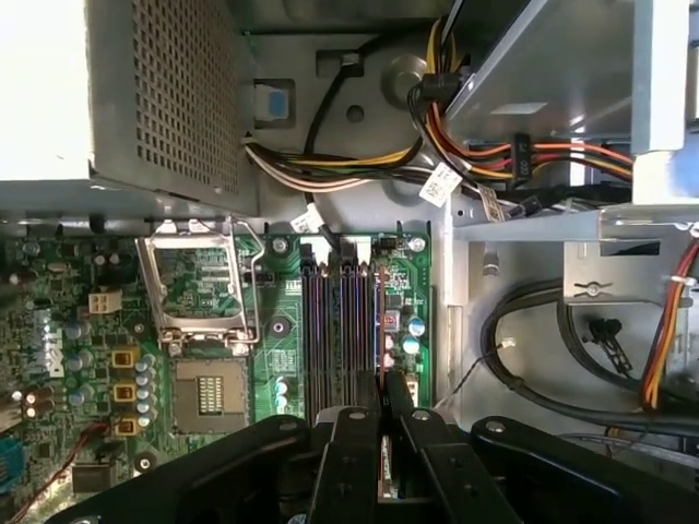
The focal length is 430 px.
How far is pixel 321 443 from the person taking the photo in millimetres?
107

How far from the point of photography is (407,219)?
9.26 inches

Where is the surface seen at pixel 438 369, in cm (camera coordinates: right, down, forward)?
(4.9, 5.7, 24.1)

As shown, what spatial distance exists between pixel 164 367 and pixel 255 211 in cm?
9.7

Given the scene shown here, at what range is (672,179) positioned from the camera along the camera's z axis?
0.269ft

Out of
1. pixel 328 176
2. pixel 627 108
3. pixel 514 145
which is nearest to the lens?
pixel 627 108

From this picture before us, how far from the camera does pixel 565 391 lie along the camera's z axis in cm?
24.8

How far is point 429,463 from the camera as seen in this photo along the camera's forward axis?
0.291 ft

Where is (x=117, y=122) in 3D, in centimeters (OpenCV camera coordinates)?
(-5.0, -3.1, 9.2)

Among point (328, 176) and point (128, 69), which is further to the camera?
point (328, 176)

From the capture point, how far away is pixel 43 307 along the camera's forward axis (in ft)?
0.745

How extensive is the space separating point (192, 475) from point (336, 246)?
143 mm

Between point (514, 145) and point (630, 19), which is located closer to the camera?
point (630, 19)

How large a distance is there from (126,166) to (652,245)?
0.661 feet

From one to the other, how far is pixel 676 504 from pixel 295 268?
17.9 centimetres

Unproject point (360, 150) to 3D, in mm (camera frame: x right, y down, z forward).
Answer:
(6, -63, 232)

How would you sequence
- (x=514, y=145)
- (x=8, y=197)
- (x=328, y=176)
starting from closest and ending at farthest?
(x=8, y=197), (x=514, y=145), (x=328, y=176)

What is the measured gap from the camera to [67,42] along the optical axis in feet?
0.270

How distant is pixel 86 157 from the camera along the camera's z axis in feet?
0.274

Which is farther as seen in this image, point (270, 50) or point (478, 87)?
point (270, 50)

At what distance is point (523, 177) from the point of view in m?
0.197

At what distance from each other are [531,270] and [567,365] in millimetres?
60

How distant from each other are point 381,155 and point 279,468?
172 mm
